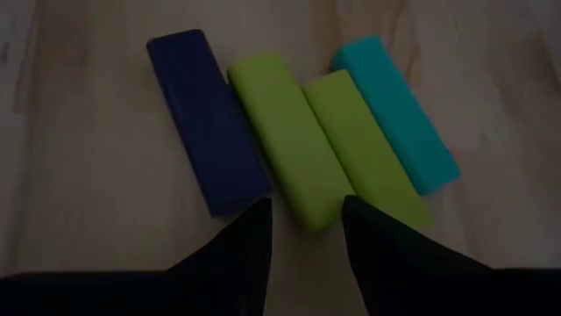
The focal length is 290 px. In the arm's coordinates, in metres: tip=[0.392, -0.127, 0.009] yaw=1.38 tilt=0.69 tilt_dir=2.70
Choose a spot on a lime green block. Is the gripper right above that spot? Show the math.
Lime green block: pixel (377, 175)
Going straight down, the gripper lands at: (308, 210)
Offset right in the image ≈ 0.027 m
Offset up in the image ≈ 0.013 m
Image right, in the arm's axes = (cos(yaw), sin(yaw)) = (cos(1.38), sin(1.38)) = (0.190, 0.982)
Image up, in the arm's axes = (-sin(yaw), cos(yaw)) = (-0.982, 0.190)
Move = offset right · image right + offset up · image up = 0.027 · (0.190, 0.982) + 0.013 · (-0.982, 0.190) = (-0.008, 0.029) m
Target = tip + move = (0.392, -0.127) + (-0.008, 0.029) = (0.384, -0.098) m
Length of the move = √((-0.008)² + 0.029²) = 0.030 m
Lined up (within 0.02 m)? 0.030 ≥ 0.02, so no
